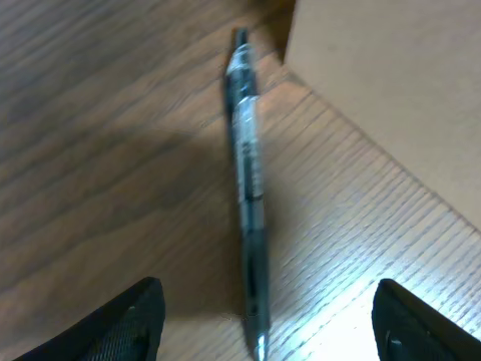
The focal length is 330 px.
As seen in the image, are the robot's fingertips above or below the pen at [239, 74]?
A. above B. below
B
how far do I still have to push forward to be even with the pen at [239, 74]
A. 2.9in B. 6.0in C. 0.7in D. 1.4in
A
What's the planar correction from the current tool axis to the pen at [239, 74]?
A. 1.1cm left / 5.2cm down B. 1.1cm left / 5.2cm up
B
